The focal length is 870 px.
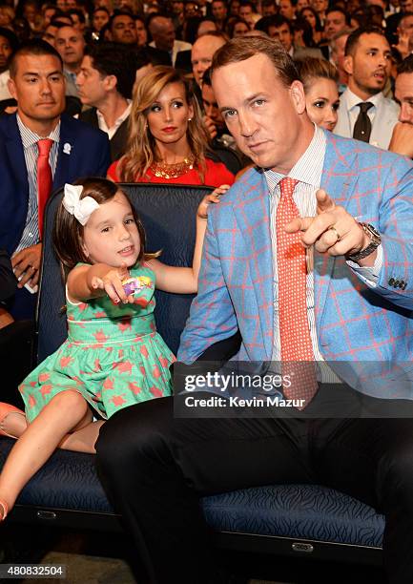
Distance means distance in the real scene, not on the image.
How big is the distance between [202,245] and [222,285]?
24 cm

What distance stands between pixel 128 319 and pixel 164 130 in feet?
4.22

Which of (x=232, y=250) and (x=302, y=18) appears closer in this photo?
(x=232, y=250)

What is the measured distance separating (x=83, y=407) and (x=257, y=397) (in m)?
0.46

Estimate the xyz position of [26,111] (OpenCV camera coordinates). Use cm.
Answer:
(-71, -72, 344)

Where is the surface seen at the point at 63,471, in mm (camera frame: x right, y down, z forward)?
(-340, 427, 2062)

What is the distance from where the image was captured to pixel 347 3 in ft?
35.6

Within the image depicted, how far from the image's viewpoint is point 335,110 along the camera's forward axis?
344 centimetres

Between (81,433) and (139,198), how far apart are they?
737 mm

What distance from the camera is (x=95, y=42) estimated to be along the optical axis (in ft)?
18.1

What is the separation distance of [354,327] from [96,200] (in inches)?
31.9

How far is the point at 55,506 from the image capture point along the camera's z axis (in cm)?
204

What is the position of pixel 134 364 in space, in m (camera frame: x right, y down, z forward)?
(-0.19, 0.19, 2.29)

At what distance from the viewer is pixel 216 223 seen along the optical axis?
217 cm

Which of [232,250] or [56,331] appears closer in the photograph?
[232,250]

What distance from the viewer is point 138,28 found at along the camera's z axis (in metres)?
8.83

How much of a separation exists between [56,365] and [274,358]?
640mm

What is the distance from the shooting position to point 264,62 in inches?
78.8

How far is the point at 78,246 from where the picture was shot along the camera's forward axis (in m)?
2.37

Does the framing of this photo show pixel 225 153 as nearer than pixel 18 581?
No

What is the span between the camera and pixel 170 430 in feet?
6.34

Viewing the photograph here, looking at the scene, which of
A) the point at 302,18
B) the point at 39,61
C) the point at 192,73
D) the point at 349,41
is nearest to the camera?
the point at 39,61

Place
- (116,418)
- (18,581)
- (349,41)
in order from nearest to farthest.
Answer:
(116,418) → (18,581) → (349,41)
